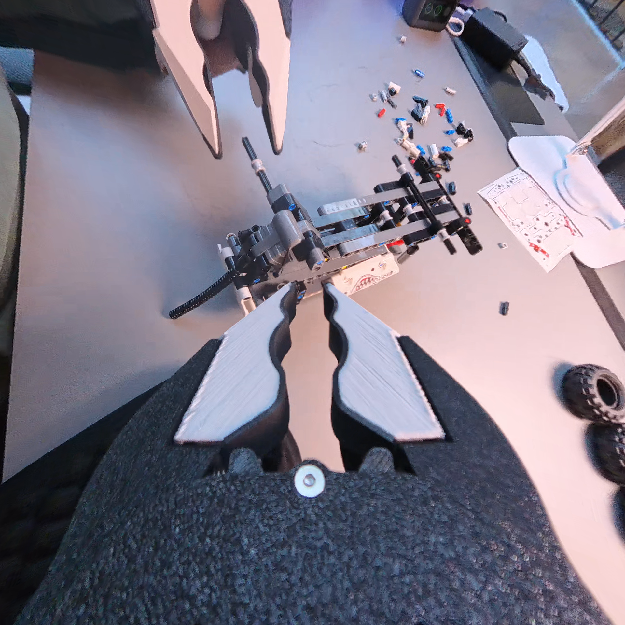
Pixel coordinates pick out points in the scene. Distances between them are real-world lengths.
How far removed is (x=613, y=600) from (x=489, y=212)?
0.385 metres

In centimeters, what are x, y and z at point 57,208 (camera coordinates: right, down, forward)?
(-20.5, -8.4, 21.2)

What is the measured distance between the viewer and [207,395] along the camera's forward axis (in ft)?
0.241

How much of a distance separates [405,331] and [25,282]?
306 mm

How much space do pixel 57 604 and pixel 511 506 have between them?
0.080 meters

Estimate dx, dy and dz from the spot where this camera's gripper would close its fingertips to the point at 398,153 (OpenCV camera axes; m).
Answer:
(0.109, -0.187, 0.180)

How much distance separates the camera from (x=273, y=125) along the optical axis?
17.5 cm

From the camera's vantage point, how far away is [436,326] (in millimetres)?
263

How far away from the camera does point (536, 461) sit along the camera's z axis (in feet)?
0.787

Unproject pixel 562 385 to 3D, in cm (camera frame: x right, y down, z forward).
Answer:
(26.2, 7.7, 27.5)

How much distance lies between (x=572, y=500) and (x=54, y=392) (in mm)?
425

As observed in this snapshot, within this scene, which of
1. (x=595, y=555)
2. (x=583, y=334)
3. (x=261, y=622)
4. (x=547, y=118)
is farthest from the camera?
(x=547, y=118)

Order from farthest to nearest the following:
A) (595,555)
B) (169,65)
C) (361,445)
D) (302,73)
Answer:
(302,73) > (595,555) > (169,65) > (361,445)

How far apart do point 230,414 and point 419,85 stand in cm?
51.9

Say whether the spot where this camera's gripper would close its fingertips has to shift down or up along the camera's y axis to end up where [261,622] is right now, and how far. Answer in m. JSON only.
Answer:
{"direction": "down", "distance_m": 0.058}

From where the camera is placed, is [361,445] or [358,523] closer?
[358,523]

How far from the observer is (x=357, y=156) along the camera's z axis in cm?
31.3

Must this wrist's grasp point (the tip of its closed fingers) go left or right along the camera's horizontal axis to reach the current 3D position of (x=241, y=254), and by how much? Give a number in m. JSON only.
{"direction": "left", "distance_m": 0.048}

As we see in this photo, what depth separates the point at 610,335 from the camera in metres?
0.317

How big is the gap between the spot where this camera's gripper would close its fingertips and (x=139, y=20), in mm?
350

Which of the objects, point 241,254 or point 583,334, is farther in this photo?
point 583,334

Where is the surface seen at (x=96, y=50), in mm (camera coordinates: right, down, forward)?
(-212, -257, 258)

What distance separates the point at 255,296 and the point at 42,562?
177 mm

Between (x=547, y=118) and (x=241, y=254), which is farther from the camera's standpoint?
(x=547, y=118)

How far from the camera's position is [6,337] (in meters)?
0.181

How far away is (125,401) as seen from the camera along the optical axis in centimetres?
18.2

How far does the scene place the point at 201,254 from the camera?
0.229 metres
